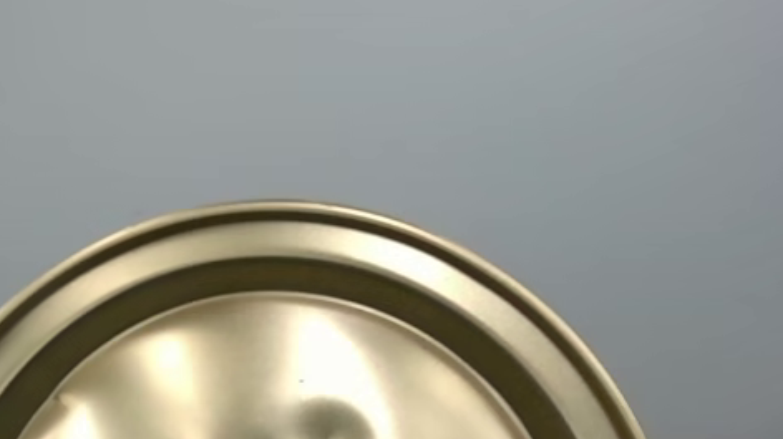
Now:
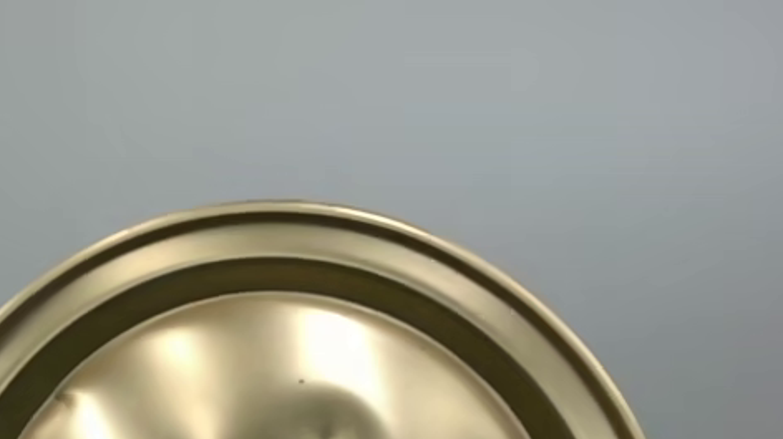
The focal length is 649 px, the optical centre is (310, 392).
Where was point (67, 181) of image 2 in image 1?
[31, 28]
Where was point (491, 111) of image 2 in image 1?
out of view
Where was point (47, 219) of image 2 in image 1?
[13, 79]
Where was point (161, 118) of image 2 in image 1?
out of view
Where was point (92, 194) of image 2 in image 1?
[63, 44]
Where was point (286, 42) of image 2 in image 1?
out of view
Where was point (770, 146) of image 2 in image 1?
out of view
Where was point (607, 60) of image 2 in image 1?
out of view
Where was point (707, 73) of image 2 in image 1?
out of view
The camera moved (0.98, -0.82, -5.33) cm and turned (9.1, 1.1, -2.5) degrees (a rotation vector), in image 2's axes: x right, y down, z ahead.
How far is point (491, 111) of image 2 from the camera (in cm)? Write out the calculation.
In image 1: out of view, so can't triangulate
Depth ≈ 45.1 cm
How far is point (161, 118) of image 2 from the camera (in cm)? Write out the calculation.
In image 1: out of view, so can't triangulate
Depth ≈ 44.2 cm
